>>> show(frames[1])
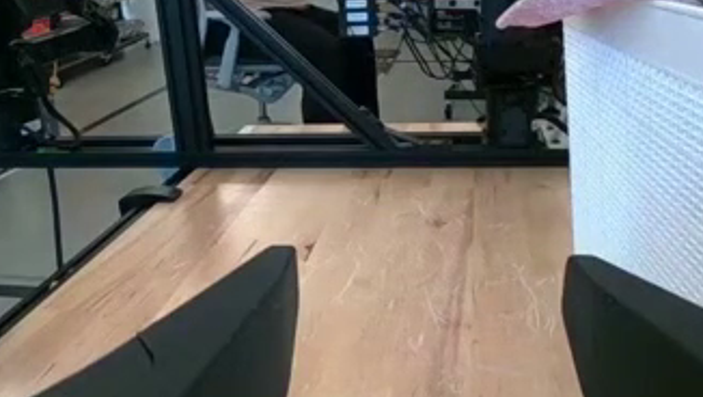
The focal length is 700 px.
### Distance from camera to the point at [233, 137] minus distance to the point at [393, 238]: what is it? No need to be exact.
It's 281 mm farther away.

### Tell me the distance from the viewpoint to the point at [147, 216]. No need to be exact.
Close to 728 mm.

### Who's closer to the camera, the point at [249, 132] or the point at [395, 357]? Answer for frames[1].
The point at [395, 357], it seems.

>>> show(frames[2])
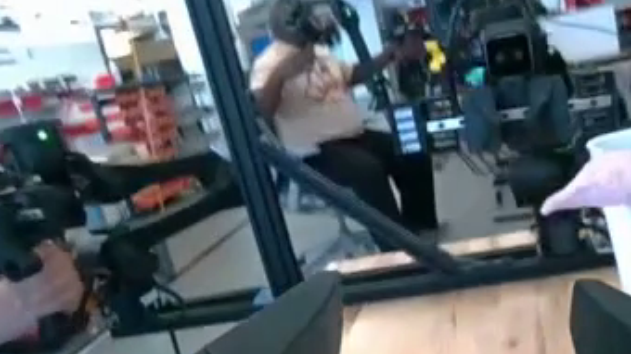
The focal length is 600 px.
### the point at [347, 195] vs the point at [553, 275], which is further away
Looks like the point at [347, 195].

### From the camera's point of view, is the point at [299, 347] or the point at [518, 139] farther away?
It's the point at [518, 139].

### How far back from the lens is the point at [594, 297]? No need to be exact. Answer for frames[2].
90 mm.

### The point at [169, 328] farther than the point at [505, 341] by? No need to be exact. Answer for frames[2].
Around 333 mm, I think.

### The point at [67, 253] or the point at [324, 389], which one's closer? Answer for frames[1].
The point at [324, 389] is nearer.

